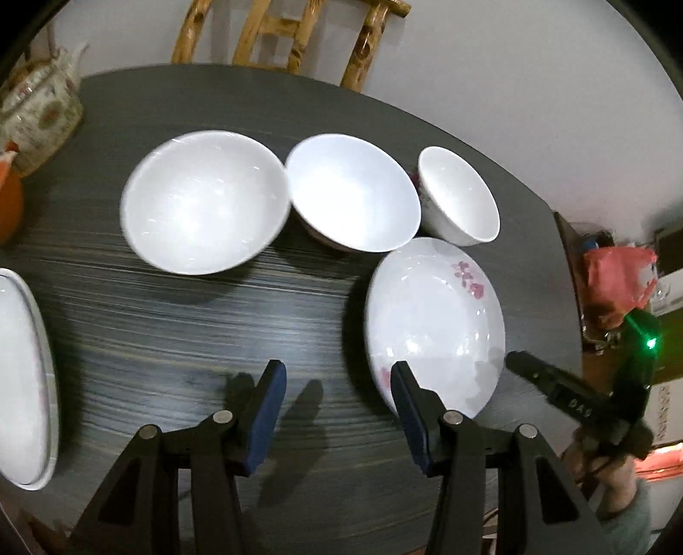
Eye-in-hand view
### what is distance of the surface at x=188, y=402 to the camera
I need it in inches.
5.7 in

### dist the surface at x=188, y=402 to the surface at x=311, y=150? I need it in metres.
0.212 m

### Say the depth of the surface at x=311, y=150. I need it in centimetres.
19.6 cm

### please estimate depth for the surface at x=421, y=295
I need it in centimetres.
23.7 cm

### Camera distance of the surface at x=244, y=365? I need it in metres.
0.171 m

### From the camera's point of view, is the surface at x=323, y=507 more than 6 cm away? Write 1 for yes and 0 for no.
1

